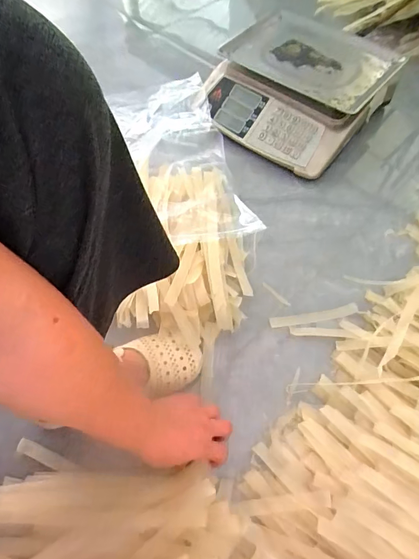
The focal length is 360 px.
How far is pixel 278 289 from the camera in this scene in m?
0.65

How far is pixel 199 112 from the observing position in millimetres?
815

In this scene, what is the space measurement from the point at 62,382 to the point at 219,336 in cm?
32.8

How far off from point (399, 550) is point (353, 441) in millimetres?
119

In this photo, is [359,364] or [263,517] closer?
[263,517]

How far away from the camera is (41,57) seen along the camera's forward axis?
0.732 feet

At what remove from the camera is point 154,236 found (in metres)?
0.42

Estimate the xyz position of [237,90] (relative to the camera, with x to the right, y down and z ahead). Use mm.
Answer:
(60, -410, 790)

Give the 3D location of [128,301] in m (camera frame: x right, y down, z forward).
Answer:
(-0.120, 0.034, 0.544)

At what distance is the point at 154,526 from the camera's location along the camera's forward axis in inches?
16.77

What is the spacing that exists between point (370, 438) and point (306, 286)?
0.873 ft

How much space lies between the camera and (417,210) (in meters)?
0.69

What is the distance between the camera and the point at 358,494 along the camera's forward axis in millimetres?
434

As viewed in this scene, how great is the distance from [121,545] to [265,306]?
378 mm

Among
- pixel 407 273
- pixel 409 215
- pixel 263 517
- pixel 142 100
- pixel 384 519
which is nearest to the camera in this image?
pixel 384 519

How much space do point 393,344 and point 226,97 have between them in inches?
23.77

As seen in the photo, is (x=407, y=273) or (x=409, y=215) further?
(x=409, y=215)

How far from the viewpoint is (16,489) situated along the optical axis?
0.47 metres

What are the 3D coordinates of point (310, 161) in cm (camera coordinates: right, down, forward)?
(20.3, -23.6, 72.7)

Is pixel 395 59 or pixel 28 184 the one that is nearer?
pixel 28 184

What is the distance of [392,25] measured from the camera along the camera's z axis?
3.098 feet

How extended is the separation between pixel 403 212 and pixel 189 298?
0.45 metres

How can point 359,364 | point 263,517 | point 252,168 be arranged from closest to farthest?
1. point 263,517
2. point 359,364
3. point 252,168
